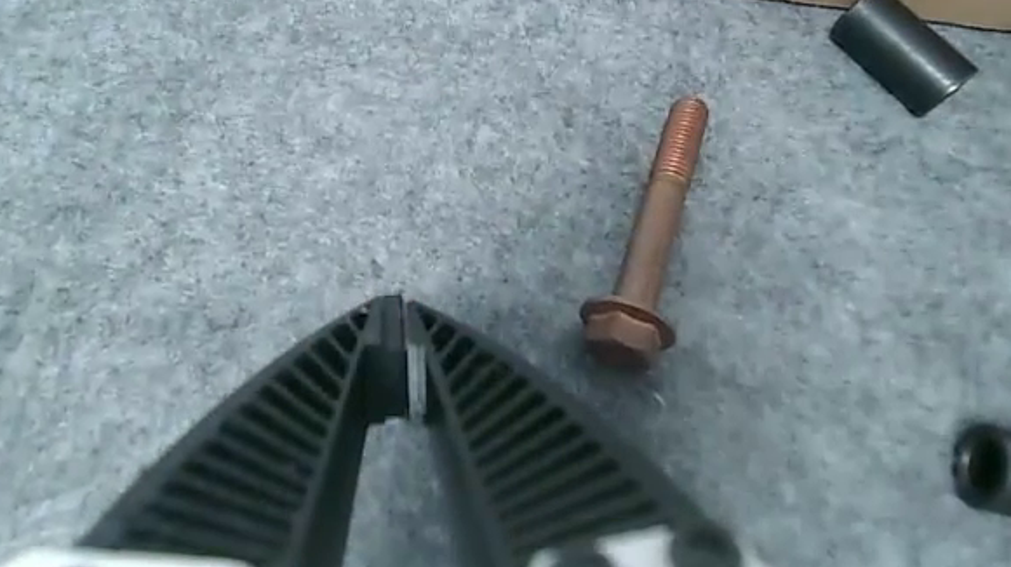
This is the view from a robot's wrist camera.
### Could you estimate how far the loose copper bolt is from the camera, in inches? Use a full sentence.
Along the camera's viewing axis, the loose copper bolt is 7.2 inches out.

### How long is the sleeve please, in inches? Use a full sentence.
Tip to tip, the sleeve measures about 1.3 inches.

